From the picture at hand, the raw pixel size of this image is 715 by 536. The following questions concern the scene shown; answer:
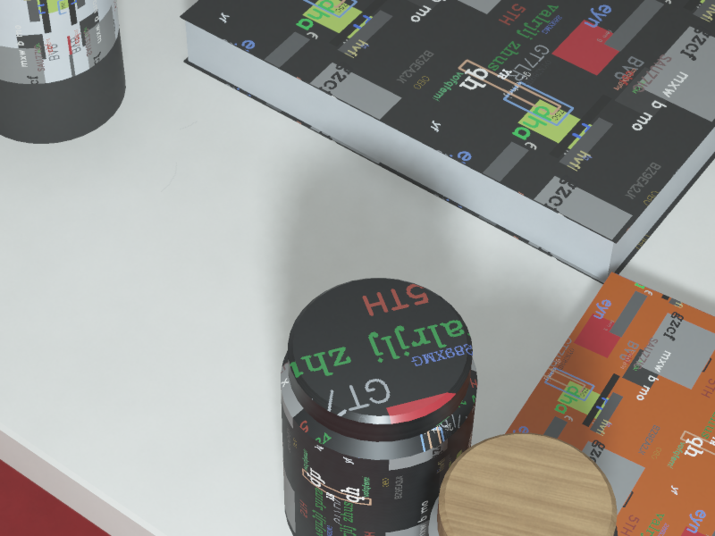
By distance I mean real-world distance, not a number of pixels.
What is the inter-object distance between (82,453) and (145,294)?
0.292ft

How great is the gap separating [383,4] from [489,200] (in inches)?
4.95

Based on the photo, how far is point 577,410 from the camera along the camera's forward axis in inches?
30.03

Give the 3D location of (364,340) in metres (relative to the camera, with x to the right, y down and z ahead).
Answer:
(0.002, 0.027, 0.665)

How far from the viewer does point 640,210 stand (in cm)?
81.5

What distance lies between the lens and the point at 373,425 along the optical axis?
0.645 meters

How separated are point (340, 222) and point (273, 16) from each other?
0.385 ft

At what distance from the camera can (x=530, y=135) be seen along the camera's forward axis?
845 mm

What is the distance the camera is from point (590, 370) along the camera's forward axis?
2.548ft

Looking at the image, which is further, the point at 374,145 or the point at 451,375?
the point at 374,145

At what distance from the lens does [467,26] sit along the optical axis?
2.929 feet

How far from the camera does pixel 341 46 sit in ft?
2.894

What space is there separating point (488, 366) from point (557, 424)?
2.01 inches

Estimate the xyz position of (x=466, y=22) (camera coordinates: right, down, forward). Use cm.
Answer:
(5.4, -12.0, 89.4)

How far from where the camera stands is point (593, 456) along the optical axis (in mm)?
748

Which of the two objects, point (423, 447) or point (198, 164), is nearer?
point (423, 447)

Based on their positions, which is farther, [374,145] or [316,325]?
[374,145]

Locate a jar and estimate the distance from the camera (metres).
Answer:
(374, 408), 0.645 metres
